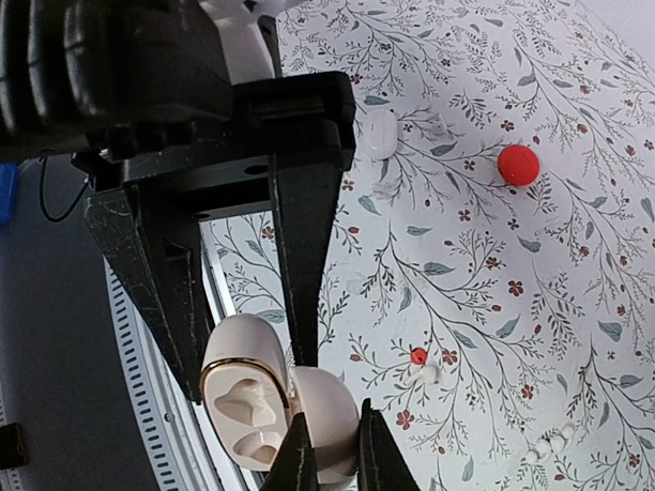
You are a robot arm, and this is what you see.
In this image, is pixel (x=347, y=204) over 40 inches away from the camera? -> nope
Okay, pixel (x=349, y=57) versus pixel (x=238, y=173): which one's closer to the camera? Reply in plain English. -> Pixel (x=238, y=173), I think.
For pixel (x=46, y=258) and pixel (x=620, y=374), whose distance to the camera is larger? Reply in plain English. -> Probably pixel (x=46, y=258).
Guess how far pixel (x=543, y=466) is from the lens. Reply in plain English. -> Estimated at 10.5 inches.
Estimate, in the real 3D scene, the distance from pixel (x=347, y=204) to pixel (x=46, y=258). Reply in plain English. -> Close to 19.5 inches.
How distant is pixel (x=37, y=342) from pixel (x=349, y=57)? Reply in plain English. -> 25.3 inches or so.
How far is pixel (x=37, y=342) from where the picture was taken? Reply in plain English. -> 17.1 inches from the camera.
